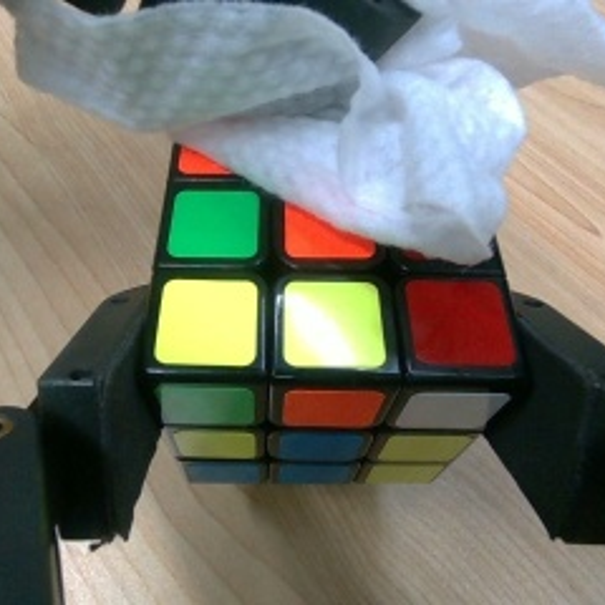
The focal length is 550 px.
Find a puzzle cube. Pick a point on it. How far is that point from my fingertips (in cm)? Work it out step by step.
Where the fingertips would meet: pixel (307, 334), depth ≈ 11.2 cm
Puzzle cube: pixel (334, 323), depth ≈ 7.1 cm
Ahead = object depth − fingertip depth = 7.1 − 11.2 = -4.1 cm
Right of the fingertips ≈ 0.0 cm
Down from the fingertips ≈ -0.4 cm
Total distance = √(ahead² + right² + down²) = √((-4.1)² + 0.0² + (-0.4)²) = 4.1 cm
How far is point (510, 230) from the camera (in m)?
0.197
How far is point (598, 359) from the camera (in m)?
0.067
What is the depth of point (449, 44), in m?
0.088
